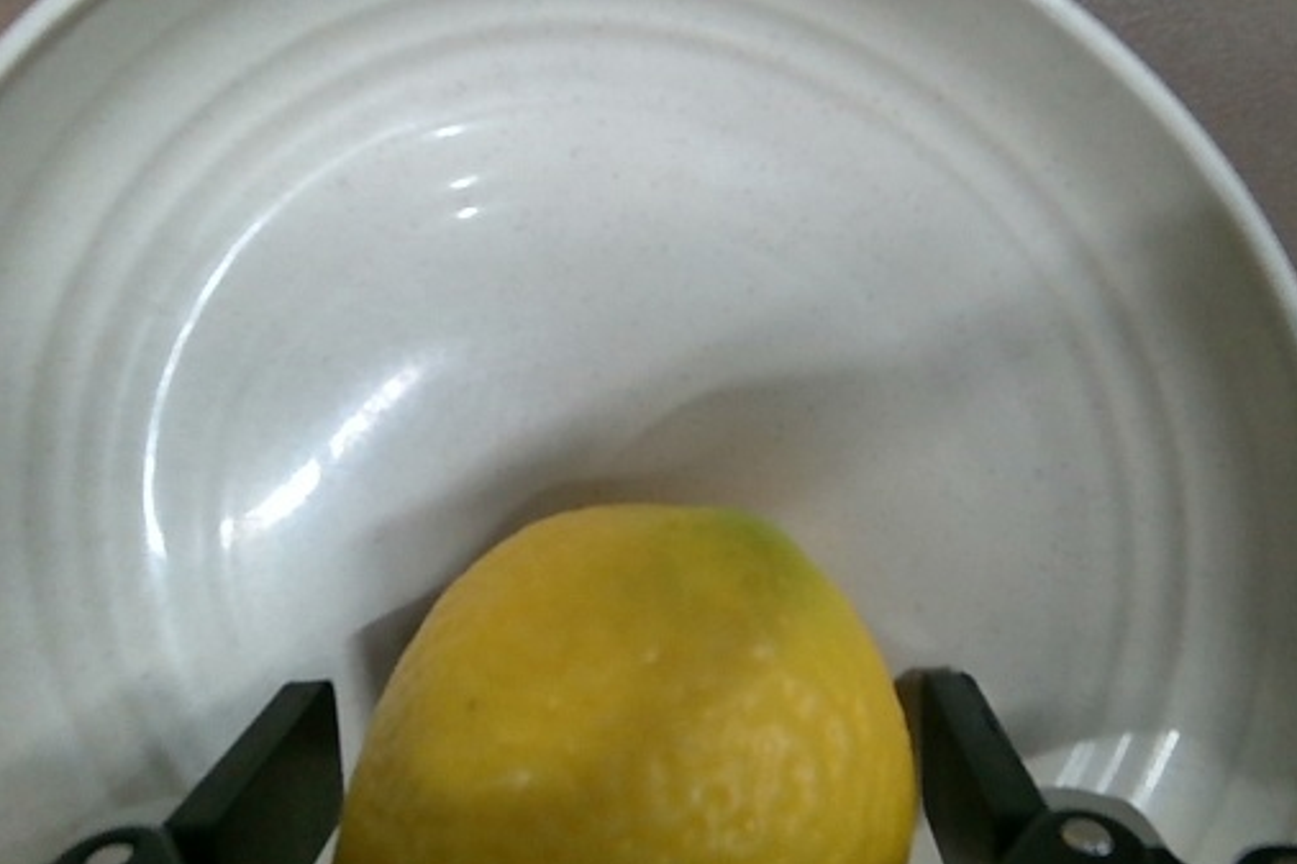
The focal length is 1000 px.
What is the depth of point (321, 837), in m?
0.141
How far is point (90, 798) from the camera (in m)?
0.147
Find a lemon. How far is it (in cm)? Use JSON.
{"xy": [636, 734], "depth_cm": 9.8}
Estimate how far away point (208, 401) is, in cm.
14.2
